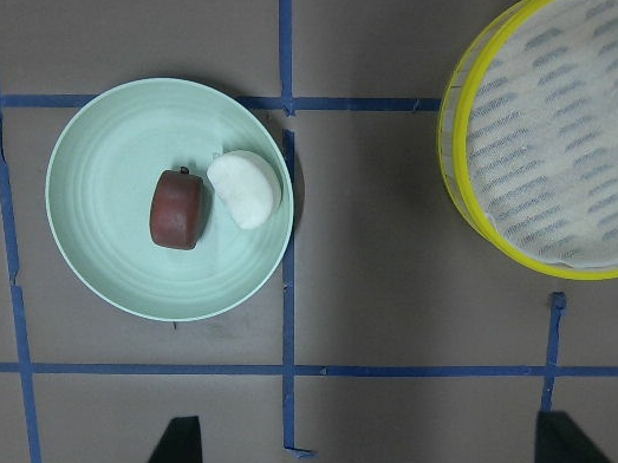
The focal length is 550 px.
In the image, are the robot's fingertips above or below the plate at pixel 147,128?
below

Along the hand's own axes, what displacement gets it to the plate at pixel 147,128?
left 15.8 cm, up 11.0 cm, forward 30.0 cm

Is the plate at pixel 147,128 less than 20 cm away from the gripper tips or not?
nope

